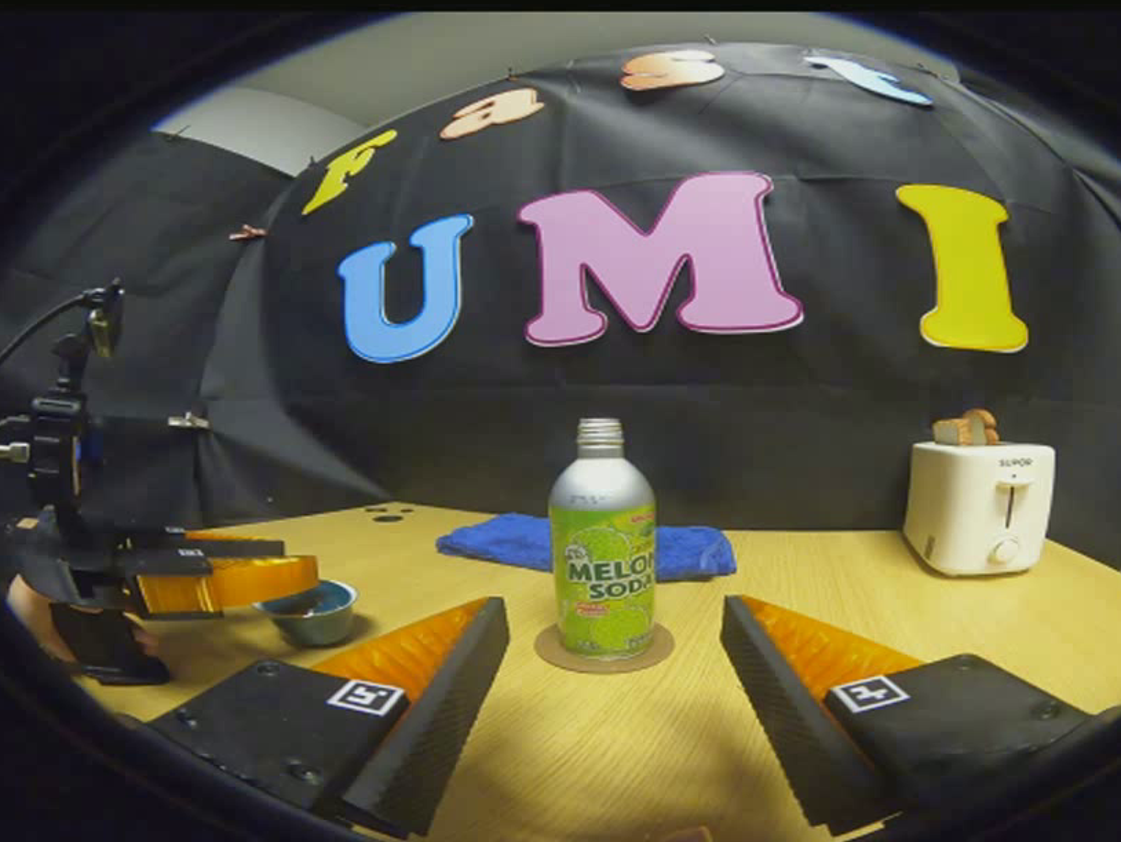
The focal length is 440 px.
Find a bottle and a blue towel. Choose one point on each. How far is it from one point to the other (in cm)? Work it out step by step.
Bottle: pixel (601, 498), depth ≈ 25.9 cm
Blue towel: pixel (508, 542), depth ≈ 51.4 cm
Offset in the image plane ≈ 15.5 cm
Depth offset = 51.4 - 25.9 = 25.5 cm
Distance = sqrt(offset in the image plane^2 + depth offset^2) = sqrt(15.5^2 + 25.5^2) = 29.8 cm
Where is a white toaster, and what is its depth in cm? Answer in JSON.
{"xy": [979, 484], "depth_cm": 31.5}
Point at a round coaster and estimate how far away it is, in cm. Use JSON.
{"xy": [601, 666], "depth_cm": 25.9}
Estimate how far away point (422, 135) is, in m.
0.612
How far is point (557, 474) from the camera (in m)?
0.661
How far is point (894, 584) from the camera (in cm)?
34.9
